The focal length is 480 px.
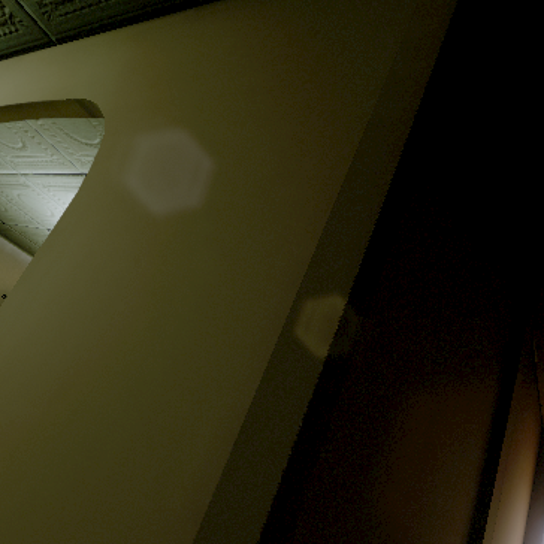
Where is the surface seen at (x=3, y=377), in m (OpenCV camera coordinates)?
(-0.65, 0.25, 1.15)

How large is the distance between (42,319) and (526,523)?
4953mm

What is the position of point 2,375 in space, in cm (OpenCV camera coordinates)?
(-66, 25, 116)

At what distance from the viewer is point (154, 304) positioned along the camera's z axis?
105 cm

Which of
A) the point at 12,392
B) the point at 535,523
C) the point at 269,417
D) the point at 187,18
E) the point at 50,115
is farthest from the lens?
the point at 535,523

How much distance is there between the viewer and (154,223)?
3.95ft

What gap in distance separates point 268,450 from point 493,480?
74.2 inches

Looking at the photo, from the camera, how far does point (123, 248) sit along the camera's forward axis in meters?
1.21

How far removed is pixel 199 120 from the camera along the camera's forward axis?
53.8 inches

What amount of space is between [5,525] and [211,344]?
0.52 meters

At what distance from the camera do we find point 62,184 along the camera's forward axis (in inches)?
159

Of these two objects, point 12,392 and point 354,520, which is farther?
point 12,392

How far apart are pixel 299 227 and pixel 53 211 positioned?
14.8ft

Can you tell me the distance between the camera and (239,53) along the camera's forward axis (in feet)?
4.81

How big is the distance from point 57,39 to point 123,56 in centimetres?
69

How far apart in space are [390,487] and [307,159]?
2.62ft

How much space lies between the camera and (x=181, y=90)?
1512mm

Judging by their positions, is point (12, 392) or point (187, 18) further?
point (187, 18)

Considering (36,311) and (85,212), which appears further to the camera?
(85,212)

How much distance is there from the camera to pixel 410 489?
1.30 m

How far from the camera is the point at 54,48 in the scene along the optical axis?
236cm

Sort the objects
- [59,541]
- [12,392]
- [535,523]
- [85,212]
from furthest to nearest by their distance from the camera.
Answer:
[535,523]
[85,212]
[12,392]
[59,541]

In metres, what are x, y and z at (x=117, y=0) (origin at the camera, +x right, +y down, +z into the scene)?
(-0.64, -1.13, 1.93)
